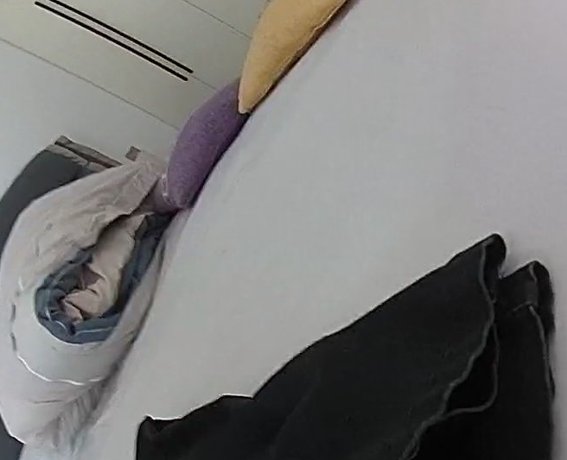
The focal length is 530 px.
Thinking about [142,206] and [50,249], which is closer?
[50,249]

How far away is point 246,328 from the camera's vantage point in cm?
49.2

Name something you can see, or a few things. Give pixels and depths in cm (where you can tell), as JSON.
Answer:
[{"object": "bunched duvet", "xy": [68, 318], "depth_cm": 97.5}, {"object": "doubled hems", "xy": [511, 318]}, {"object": "yellow pillow", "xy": [304, 9], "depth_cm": 90.9}]

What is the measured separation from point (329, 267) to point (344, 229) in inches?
1.32

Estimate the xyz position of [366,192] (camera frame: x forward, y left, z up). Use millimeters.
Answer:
(418, -65, 31)

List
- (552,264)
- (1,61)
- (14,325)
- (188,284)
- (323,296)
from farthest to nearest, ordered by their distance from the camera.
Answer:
1. (1,61)
2. (14,325)
3. (188,284)
4. (323,296)
5. (552,264)

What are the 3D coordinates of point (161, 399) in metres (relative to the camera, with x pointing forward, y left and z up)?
(0.640, 0.159, -0.210)

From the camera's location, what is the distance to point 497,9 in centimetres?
40.0

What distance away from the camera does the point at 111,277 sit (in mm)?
1105

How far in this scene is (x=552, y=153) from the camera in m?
0.248

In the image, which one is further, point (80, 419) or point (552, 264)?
point (80, 419)

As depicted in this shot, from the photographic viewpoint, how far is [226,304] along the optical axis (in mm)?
594

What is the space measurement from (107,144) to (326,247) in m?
2.242

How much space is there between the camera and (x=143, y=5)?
7.245ft

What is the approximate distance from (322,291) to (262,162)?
0.453 meters

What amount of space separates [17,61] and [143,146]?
2.767 ft

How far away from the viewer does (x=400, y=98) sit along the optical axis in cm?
46.2

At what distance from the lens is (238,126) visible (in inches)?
46.32
